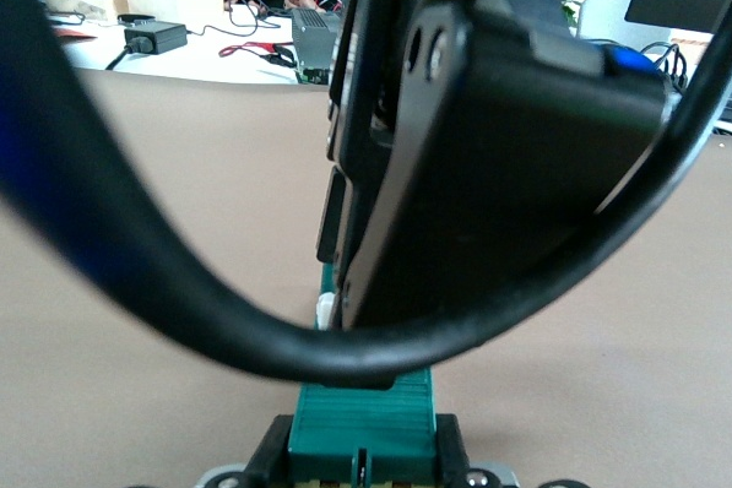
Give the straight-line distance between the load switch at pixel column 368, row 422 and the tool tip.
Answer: Roughly 0.030 m
